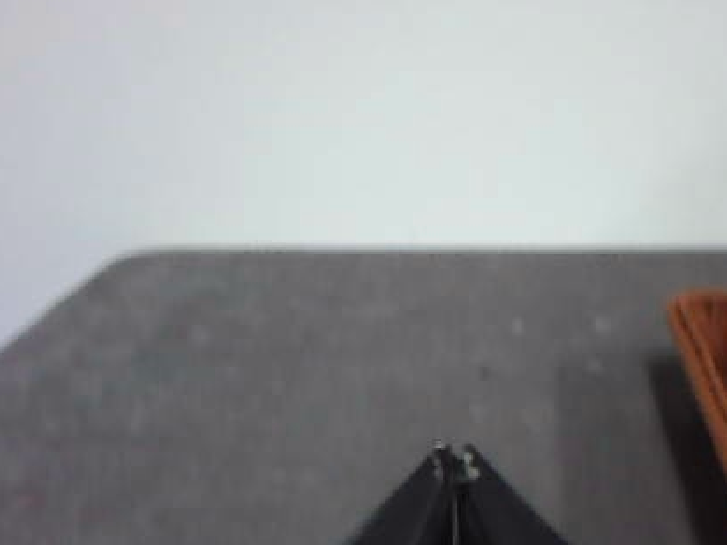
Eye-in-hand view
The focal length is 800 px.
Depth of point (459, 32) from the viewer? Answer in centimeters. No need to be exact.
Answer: roughly 71 centimeters
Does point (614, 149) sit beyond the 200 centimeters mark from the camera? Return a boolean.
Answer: false
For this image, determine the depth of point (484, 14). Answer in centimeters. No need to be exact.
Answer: roughly 70 centimeters
